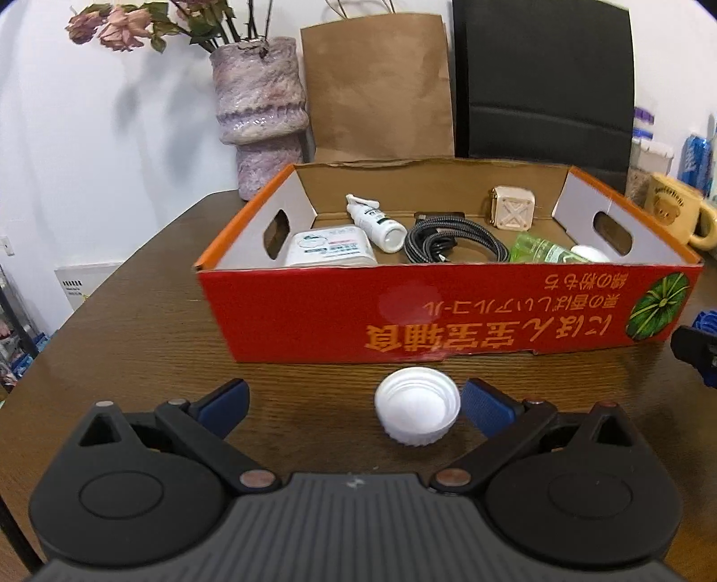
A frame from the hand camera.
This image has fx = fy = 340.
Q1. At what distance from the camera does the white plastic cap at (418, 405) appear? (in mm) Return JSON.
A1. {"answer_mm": 149}

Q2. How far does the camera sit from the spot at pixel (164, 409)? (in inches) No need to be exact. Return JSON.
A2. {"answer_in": 3}

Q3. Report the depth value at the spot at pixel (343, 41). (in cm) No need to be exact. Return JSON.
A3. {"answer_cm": 36}

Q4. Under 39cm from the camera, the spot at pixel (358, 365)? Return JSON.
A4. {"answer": true}

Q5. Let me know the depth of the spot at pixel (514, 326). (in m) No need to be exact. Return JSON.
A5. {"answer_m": 0.17}

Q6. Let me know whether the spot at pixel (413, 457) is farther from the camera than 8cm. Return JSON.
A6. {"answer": true}

